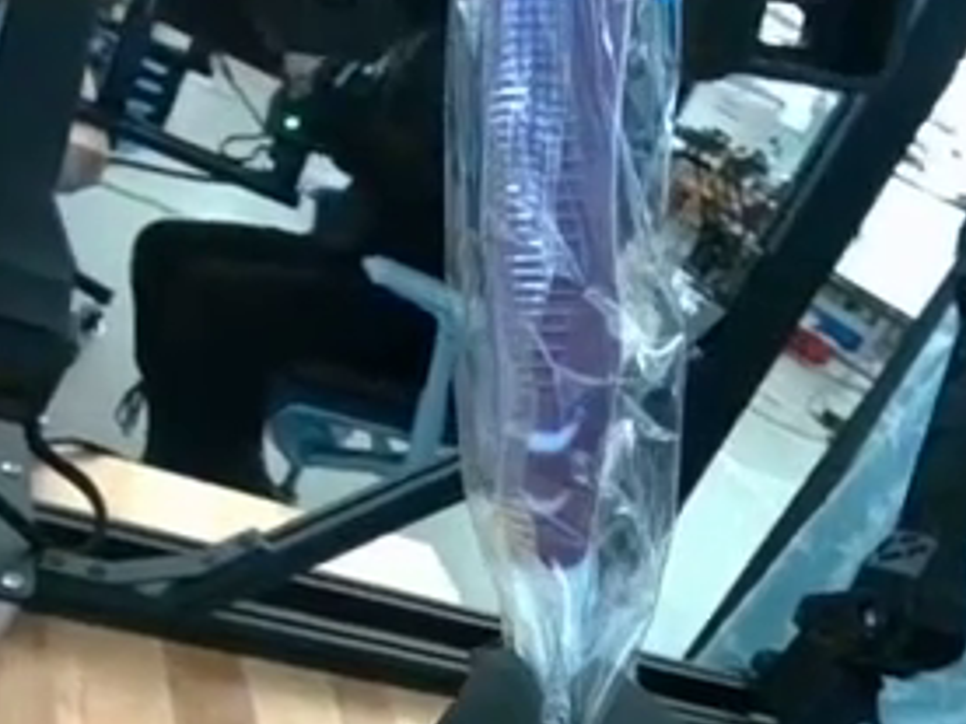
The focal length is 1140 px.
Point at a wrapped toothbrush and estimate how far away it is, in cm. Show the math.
Position in the image: (544, 278)
Opposite edges: (467, 325), (680, 325)
Span in the image = 680 − 467 = 213 px
Physical span ≈ 1.8 cm
Distance from the camera = focal length × physical span ÷ span in the image = 1140 × 1.8 ÷ 213 = 9.6 cm
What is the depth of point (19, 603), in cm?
52.9
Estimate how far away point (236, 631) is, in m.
0.599
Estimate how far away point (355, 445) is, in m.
2.223
